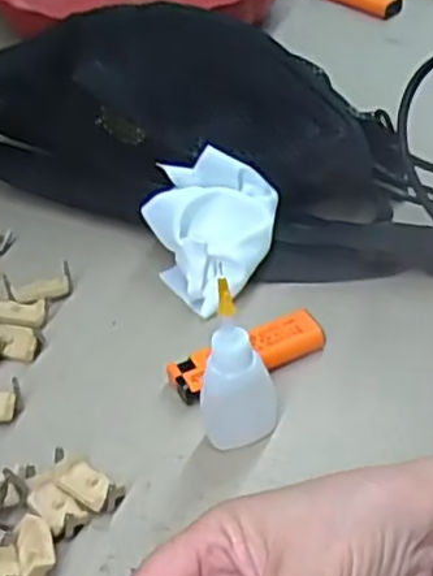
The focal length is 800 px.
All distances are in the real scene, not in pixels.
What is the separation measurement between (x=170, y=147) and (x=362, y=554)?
28.2cm

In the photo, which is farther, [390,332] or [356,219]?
[356,219]

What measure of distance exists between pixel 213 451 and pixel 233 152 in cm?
17.6

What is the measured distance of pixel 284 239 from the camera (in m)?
0.454

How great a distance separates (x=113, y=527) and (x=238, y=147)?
22.6 cm

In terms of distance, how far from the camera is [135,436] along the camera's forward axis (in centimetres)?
38.4

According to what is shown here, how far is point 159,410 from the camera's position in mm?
396

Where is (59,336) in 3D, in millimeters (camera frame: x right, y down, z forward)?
(-84, 27, 441)

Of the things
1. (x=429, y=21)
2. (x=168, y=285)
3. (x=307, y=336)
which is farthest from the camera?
(x=429, y=21)

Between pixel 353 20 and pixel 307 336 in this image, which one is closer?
pixel 307 336

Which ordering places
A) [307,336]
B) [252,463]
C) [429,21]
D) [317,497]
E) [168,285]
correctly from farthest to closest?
1. [429,21]
2. [168,285]
3. [307,336]
4. [252,463]
5. [317,497]

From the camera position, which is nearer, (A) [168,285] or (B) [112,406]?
(B) [112,406]

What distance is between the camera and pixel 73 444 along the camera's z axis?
1.248 feet

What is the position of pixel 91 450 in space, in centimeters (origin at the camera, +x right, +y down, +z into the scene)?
(-5.9, 7.7, 37.7)

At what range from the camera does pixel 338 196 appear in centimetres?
47.3

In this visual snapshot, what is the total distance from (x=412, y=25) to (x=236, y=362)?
42.9 cm

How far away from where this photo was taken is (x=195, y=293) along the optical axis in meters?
0.443

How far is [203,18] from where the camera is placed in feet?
1.583

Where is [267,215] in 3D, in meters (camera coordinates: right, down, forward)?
(0.028, -0.038, 0.446)

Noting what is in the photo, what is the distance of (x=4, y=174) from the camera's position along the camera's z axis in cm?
53.2

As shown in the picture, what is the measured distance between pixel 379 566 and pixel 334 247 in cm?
22.5

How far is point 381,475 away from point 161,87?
0.895ft

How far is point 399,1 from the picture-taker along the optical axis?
0.679 m
